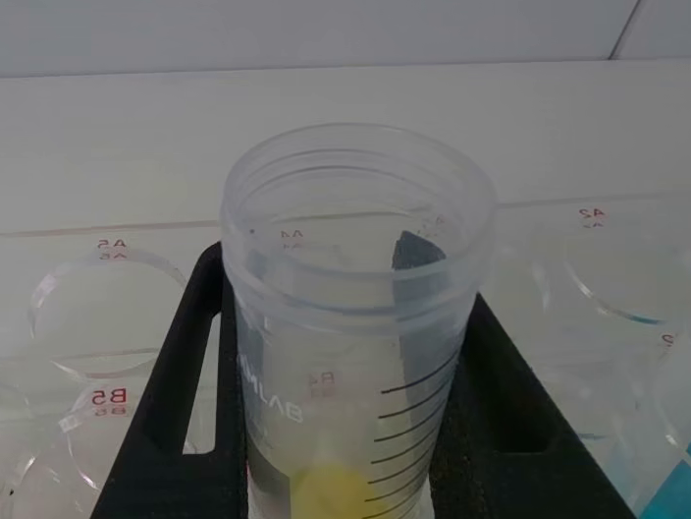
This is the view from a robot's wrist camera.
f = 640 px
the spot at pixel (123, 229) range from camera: 0.216m
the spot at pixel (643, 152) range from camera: 0.275m
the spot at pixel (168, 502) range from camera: 0.069m
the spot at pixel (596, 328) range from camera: 0.213m
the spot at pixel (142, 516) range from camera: 0.067m
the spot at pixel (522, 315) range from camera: 0.214m
